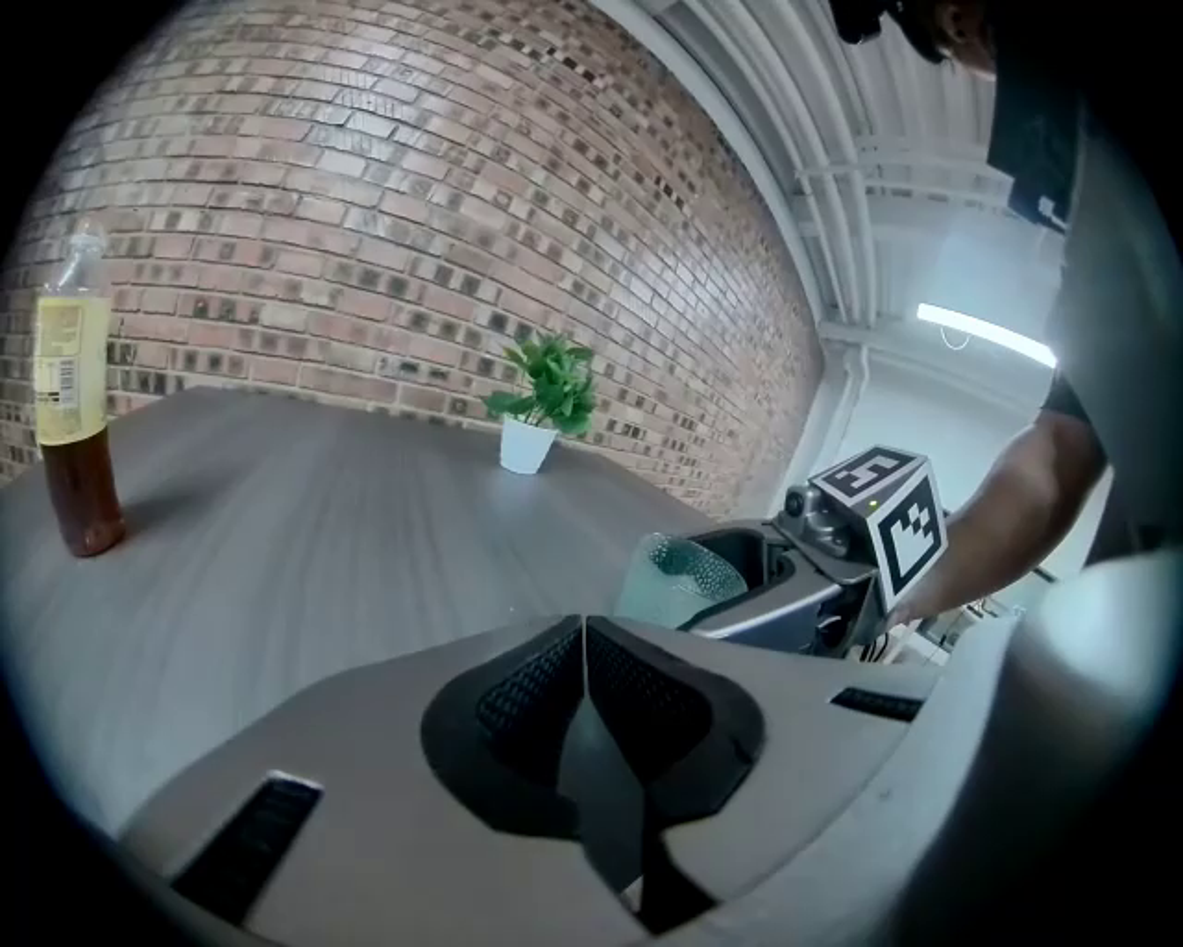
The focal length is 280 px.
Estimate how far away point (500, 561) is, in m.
0.262
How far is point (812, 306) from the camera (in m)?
1.739
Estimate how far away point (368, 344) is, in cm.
49.8
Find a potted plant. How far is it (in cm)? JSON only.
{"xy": [557, 370], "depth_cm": 45.7}
